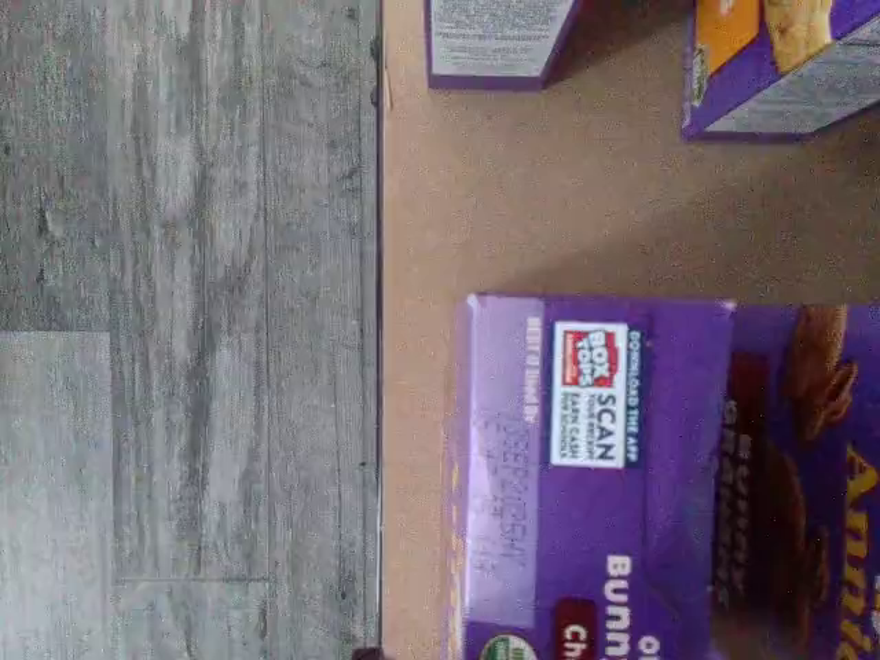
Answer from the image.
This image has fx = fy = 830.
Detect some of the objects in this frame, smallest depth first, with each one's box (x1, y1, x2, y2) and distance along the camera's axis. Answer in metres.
- purple cracker box: [443, 294, 733, 660], 0.141 m
- purple cracker box: [712, 305, 880, 660], 0.234 m
- purple cracker box: [683, 0, 880, 139], 0.238 m
- purple cracker box: [425, 0, 580, 91], 0.282 m

